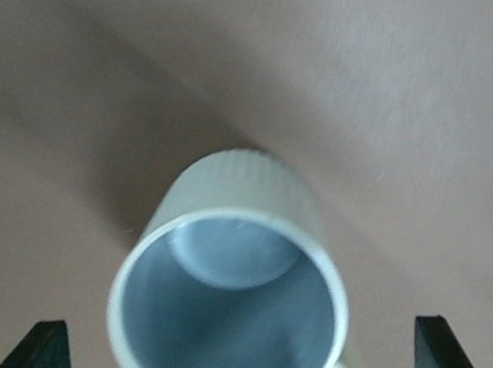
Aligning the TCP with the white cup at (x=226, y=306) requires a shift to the left.
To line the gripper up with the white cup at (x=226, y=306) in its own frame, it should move 0.014 m left and 0.044 m down.
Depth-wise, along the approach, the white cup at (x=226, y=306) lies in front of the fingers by 0.107 m.
